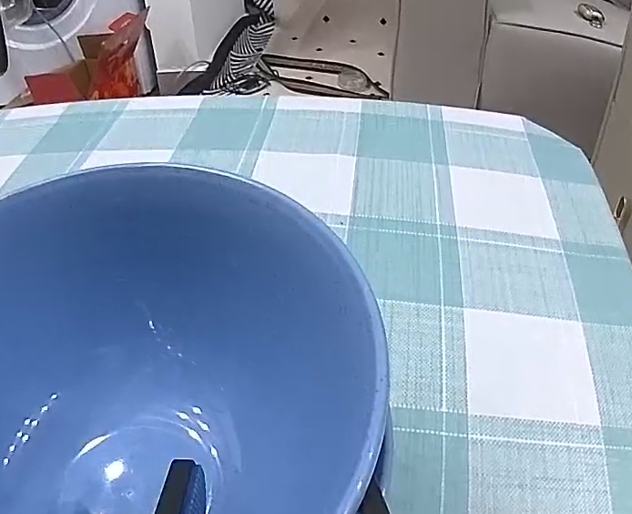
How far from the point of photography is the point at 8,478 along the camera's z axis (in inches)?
6.32

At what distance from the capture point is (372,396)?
116mm

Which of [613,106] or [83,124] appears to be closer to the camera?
[83,124]

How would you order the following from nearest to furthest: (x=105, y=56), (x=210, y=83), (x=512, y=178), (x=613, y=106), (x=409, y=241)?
(x=409, y=241) → (x=512, y=178) → (x=613, y=106) → (x=105, y=56) → (x=210, y=83)

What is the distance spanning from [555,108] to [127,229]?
1123 millimetres

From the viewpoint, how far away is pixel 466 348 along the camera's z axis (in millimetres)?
300

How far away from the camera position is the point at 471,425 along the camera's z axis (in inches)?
10.40

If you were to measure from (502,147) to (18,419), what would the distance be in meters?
0.416

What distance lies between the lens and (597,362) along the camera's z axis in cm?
29.1

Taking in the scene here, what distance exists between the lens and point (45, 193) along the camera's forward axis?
0.599 feet

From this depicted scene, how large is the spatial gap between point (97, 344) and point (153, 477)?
0.176ft

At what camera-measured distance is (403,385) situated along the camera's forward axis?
0.927 feet

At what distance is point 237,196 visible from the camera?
176mm

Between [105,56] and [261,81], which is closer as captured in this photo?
[105,56]

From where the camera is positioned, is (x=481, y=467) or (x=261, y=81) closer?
(x=481, y=467)

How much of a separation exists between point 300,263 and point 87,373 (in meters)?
0.095

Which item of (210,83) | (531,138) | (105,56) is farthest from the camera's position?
(210,83)

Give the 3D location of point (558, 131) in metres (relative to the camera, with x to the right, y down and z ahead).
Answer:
(0.536, -0.290, 1.138)

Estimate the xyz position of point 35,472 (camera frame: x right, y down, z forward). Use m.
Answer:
(-0.099, 0.074, 0.169)

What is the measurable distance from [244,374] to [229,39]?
1.621 meters

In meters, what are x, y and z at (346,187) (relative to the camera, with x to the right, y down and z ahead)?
(0.023, -0.051, 0.410)

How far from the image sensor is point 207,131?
47.6cm

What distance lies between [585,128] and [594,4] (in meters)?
0.359
